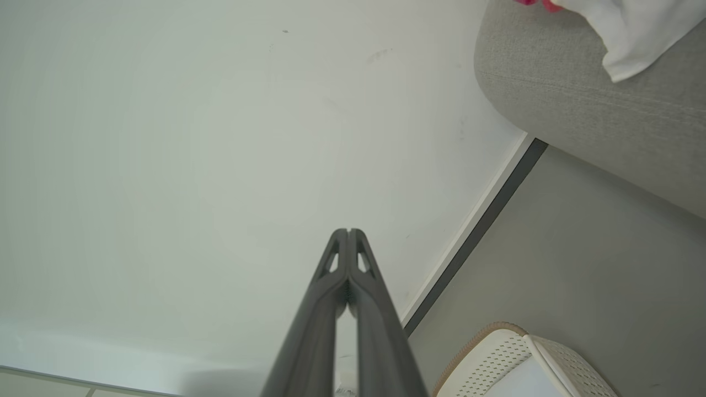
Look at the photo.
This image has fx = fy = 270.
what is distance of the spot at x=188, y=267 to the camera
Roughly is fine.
The spot at x=188, y=267 lies at roughly 71 cm from the camera.
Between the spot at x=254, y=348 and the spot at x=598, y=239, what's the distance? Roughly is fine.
The segment joining the spot at x=254, y=348 and the spot at x=598, y=239 has a length of 98 cm.
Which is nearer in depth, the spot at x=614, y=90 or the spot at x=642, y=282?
The spot at x=614, y=90 and the spot at x=642, y=282 differ in depth, and the closer of them is the spot at x=614, y=90.
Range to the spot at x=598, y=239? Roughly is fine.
The estimated depth of the spot at x=598, y=239 from the camera is 46 cm.
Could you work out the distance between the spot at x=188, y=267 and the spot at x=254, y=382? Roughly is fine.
Between the spot at x=188, y=267 and the spot at x=254, y=382, the distance is 60 cm.
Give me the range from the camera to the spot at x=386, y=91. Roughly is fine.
From the viewpoint of this photo, the spot at x=386, y=91 is 52 cm away.
